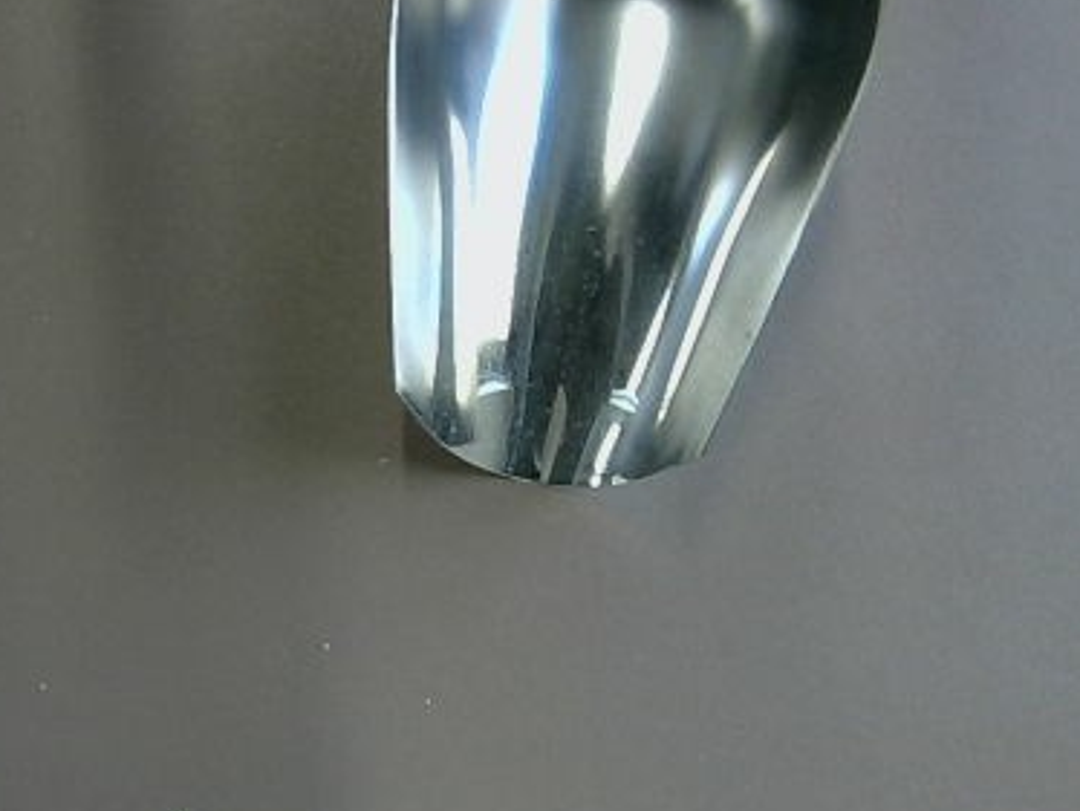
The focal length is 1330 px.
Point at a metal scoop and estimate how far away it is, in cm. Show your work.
Position in the image: (636, 18)
Edges: (391, 163), (830, 163)
Apparent size = 830 − 391 = 439 px
Real size ≈ 9.1 cm
Distance from the camera = focal length × real size ÷ apparent size = 1330 × 9.1 ÷ 439 = 27.6 cm
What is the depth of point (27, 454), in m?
0.32
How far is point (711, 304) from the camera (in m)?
0.28
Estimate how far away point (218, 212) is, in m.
0.31
